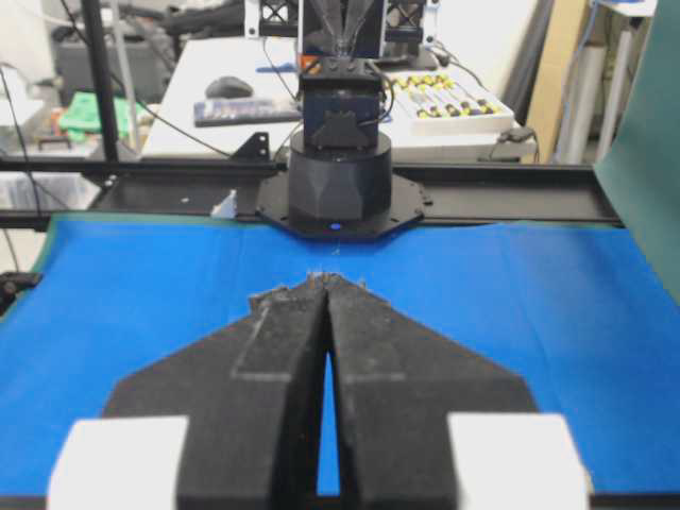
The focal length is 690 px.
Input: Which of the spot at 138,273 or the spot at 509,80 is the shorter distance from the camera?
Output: spot at 138,273
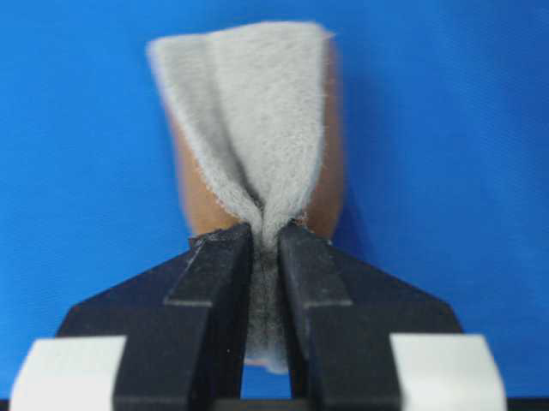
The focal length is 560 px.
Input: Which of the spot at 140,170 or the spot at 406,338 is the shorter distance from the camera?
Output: spot at 406,338
